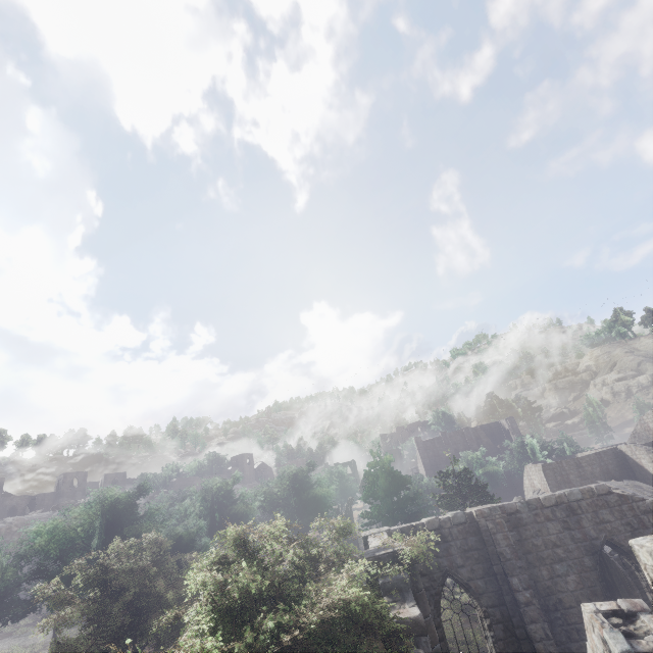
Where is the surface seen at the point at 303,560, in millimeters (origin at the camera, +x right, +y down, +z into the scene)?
(-748, 7626, 10633)

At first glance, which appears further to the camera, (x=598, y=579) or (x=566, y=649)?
(x=598, y=579)

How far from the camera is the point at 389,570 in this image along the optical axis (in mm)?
9047

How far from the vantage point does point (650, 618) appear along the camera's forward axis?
24.4 feet

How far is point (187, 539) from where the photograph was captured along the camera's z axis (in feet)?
90.6

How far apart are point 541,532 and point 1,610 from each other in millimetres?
39771

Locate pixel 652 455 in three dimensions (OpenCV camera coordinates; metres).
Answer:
(34.98, 13.85, 35.03)

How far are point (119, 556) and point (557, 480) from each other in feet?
141

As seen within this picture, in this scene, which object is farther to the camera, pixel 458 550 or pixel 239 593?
pixel 458 550

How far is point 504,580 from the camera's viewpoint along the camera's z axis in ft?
42.6

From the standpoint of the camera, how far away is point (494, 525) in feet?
44.9

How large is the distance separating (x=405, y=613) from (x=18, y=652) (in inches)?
1775

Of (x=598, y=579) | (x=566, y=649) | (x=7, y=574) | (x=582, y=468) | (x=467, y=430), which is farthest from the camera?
(x=467, y=430)

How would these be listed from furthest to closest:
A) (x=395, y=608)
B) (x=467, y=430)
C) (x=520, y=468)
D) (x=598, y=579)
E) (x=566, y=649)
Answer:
(x=467, y=430), (x=520, y=468), (x=598, y=579), (x=566, y=649), (x=395, y=608)

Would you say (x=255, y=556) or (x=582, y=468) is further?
(x=582, y=468)

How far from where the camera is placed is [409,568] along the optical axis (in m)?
9.61

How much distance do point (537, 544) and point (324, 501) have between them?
112 feet

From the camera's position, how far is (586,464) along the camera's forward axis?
1508 inches

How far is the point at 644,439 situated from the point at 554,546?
47.6 metres

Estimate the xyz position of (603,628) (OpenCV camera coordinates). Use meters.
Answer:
(6.22, 6.77, 7.34)

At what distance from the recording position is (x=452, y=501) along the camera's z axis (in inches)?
880

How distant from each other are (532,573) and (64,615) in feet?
72.0

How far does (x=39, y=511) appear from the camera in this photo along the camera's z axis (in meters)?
73.7
